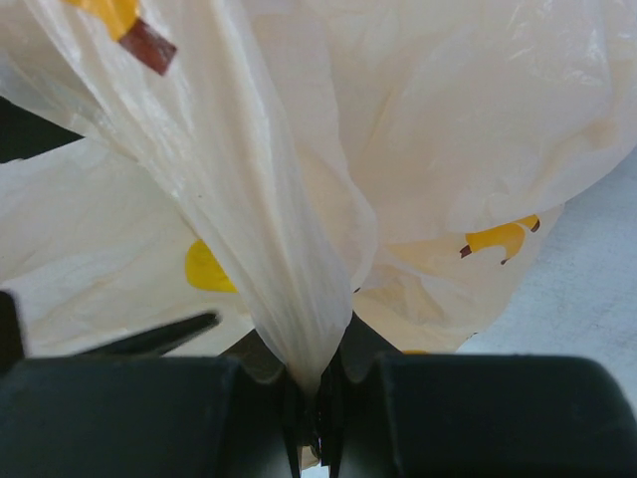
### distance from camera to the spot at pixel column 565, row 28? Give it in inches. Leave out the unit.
7.8

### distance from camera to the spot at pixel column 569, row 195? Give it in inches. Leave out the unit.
8.6

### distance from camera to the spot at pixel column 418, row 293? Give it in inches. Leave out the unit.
9.3

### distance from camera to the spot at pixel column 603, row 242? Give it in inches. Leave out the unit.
8.5

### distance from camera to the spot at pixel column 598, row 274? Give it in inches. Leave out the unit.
8.7

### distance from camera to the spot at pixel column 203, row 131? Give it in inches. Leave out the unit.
3.8

